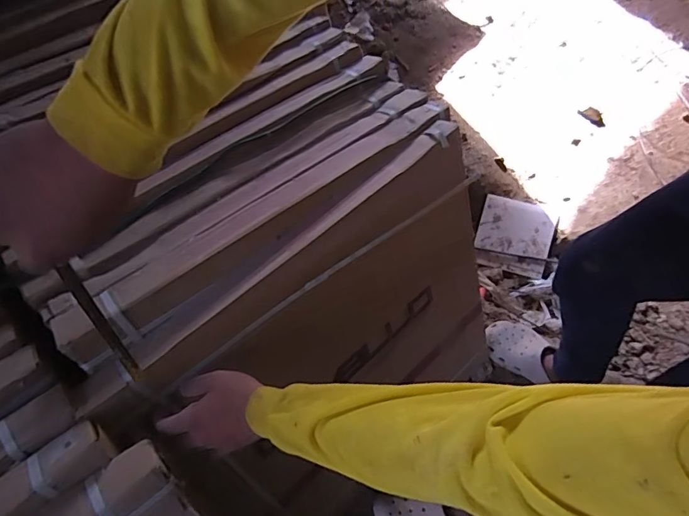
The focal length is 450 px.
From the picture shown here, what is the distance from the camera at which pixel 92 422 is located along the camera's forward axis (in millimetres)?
467

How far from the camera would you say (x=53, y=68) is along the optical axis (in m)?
0.673

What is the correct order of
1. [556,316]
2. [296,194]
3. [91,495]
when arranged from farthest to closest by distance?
[556,316]
[296,194]
[91,495]

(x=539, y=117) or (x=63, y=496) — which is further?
(x=539, y=117)

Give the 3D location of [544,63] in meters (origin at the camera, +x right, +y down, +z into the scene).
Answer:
(0.726, -0.708, 1.635)

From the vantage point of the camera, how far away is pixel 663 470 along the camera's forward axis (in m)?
0.207

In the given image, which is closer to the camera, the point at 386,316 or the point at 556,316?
the point at 386,316

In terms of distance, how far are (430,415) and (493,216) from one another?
1.150 metres

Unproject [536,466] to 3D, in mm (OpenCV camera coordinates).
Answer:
(112, 121, 262)

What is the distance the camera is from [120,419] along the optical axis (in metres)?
0.496

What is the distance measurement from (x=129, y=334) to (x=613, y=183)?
1416 mm

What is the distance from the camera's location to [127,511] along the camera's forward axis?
45.1cm

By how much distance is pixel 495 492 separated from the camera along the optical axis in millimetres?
277

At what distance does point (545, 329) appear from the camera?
49.56 inches

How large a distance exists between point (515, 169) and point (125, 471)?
1.321m

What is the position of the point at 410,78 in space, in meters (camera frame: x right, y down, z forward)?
(0.236, -0.645, 1.621)

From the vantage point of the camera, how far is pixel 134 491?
448 mm

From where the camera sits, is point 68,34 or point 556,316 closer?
point 68,34

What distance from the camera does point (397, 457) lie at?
1.081ft

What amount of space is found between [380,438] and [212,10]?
312 millimetres

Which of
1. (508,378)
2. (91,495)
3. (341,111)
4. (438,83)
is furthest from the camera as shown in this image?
(438,83)

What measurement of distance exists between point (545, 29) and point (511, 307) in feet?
3.856

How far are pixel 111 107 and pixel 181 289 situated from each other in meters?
0.307
